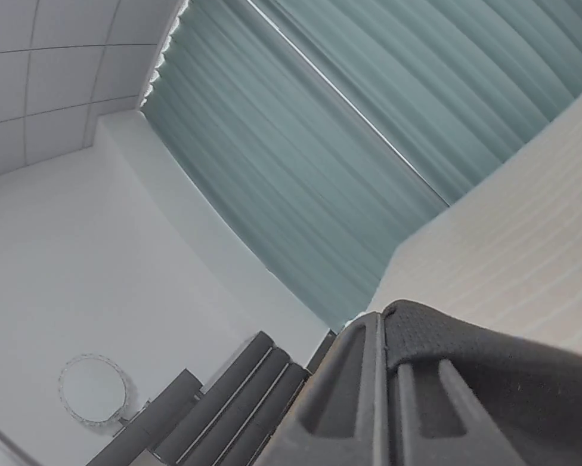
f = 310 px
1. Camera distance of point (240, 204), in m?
2.713
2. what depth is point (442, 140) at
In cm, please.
156.1
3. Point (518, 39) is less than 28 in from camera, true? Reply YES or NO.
NO
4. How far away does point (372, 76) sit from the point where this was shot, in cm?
160.6
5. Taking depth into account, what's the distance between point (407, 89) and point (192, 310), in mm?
2356
